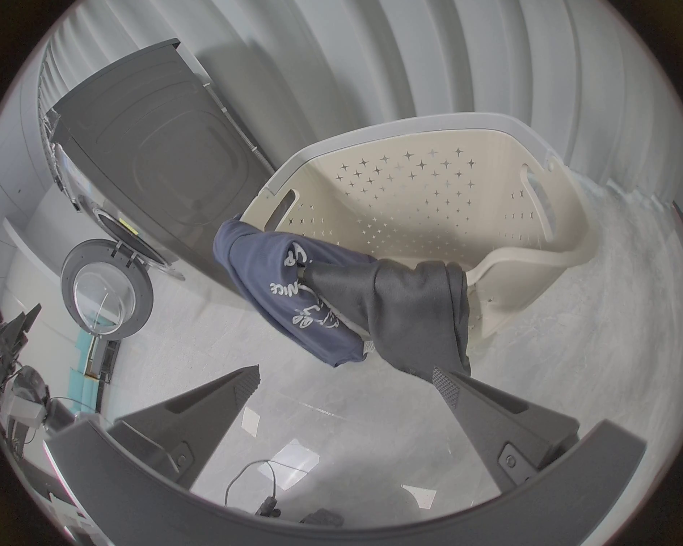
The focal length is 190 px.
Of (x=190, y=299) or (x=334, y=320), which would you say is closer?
(x=334, y=320)

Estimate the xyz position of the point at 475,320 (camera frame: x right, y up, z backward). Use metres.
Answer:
(0.143, -0.051, -0.172)

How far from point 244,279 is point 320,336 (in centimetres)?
12.4

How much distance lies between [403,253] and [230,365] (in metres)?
0.691

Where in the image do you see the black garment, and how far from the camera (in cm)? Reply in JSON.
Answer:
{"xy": [407, 308], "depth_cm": 13.7}

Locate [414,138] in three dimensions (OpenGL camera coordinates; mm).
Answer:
(112, 208, -242)

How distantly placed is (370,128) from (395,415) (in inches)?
21.21

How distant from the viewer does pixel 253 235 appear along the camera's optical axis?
0.192 metres

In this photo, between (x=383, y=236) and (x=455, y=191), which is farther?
(x=383, y=236)

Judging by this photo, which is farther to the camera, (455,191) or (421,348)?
(455,191)

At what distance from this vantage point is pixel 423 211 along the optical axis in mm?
355

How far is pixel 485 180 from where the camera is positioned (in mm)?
238

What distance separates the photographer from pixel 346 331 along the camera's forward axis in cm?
25.8

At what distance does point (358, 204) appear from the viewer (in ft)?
1.325

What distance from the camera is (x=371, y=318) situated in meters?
0.166

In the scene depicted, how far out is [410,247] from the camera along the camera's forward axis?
1.558 ft

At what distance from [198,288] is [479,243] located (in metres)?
0.850

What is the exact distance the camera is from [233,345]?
611mm
